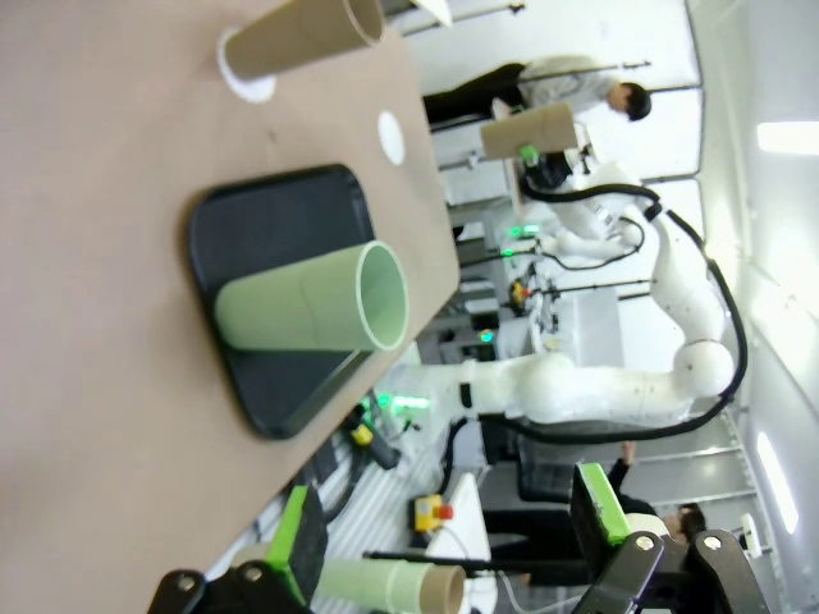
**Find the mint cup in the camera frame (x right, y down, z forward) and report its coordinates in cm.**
(-4.8, -1.1, 33.0)

